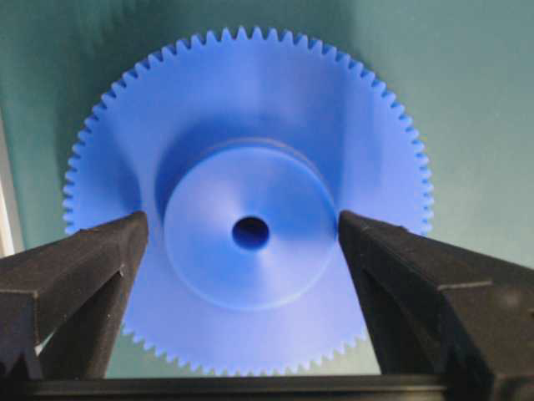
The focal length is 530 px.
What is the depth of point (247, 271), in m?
0.172
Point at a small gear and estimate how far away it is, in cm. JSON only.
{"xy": [250, 117], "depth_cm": 16.5}
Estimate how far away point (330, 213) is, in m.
0.168
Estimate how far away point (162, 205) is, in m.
0.170
